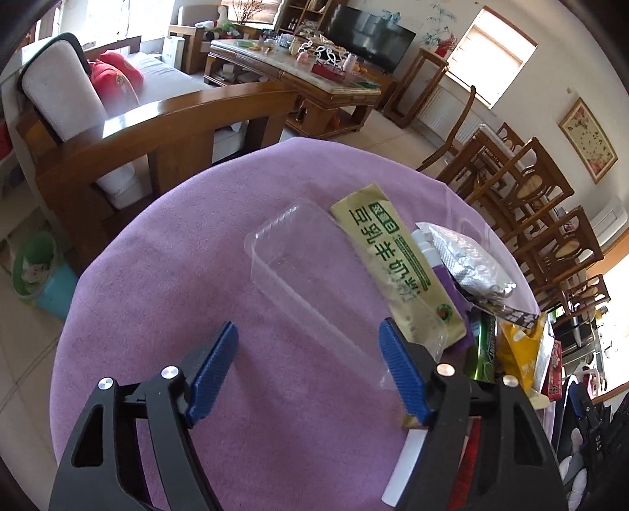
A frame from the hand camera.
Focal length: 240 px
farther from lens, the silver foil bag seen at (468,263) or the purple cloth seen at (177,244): The silver foil bag.
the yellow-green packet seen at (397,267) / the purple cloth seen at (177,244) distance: 0.149m.
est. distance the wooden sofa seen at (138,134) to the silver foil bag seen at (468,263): 0.678m.
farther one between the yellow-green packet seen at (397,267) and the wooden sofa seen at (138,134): The wooden sofa.
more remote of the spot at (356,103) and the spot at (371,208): The spot at (356,103).
